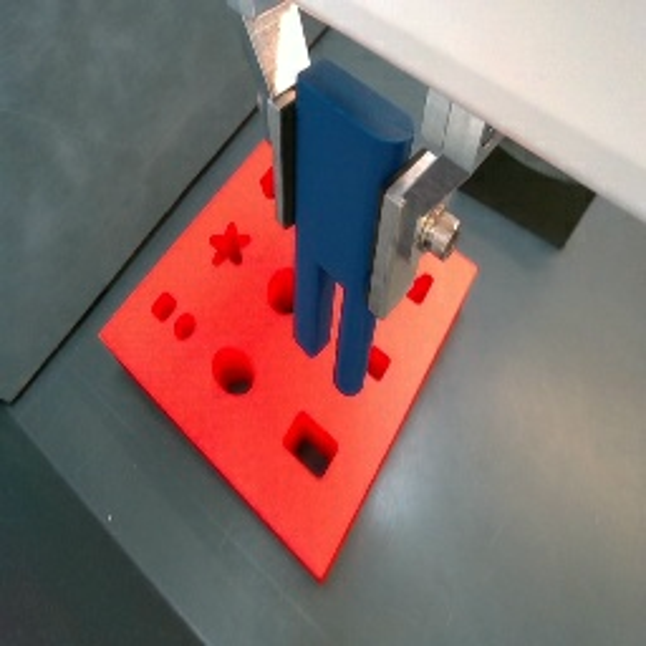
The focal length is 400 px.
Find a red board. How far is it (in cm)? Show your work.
Position in the image: (208, 334)
Edge pixels: (144, 281), (400, 423)
Apparent span = sqrt((400 - 144)**2 + (423 - 281)**2) = 293 px
True span ~ 23.2 cm
Depth = focal length * true span / apparent span = 400 * 23.2 / 293 = 31.7 cm
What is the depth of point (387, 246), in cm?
11.5
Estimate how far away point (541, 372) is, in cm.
35.7
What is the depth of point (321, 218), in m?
0.137
